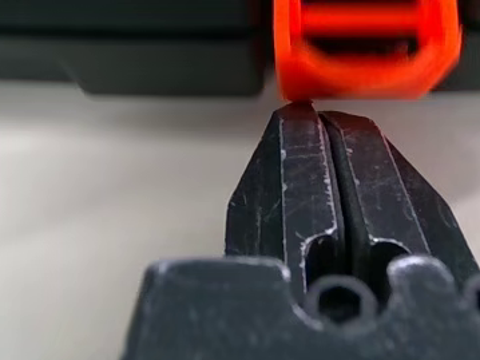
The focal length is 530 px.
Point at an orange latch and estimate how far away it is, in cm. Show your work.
Location: (396, 35)
Opposite edges: (274, 27), (459, 27)
Apparent size = 459 − 274 = 185 px
Real size ≈ 2.6 cm
Distance from the camera = focal length × real size ÷ apparent size = 530 × 2.6 ÷ 185 = 7.4 cm
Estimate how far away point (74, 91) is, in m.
0.116
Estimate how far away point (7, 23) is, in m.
0.085
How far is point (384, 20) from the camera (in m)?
0.075
